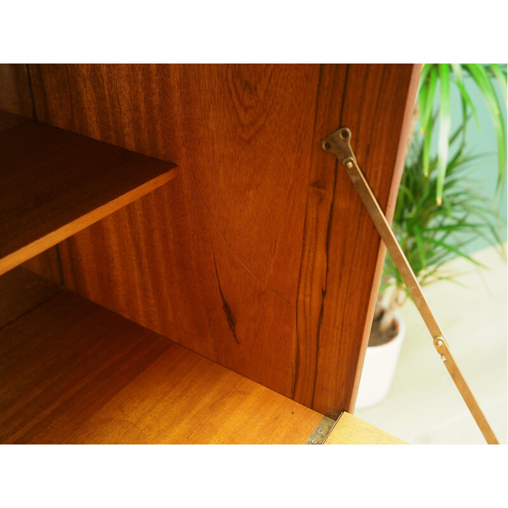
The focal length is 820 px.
is the metal support rod nearer to camera compared to the white plant pot
Yes
is the point at 42,335 nearer to camera compared to the point at 438,390
Yes
Work out how far the point at 34,162 is from the camera's viewpoint. I need it in inches. Answer in a sentence.
The point at 34,162 sits about 31.5 inches away.
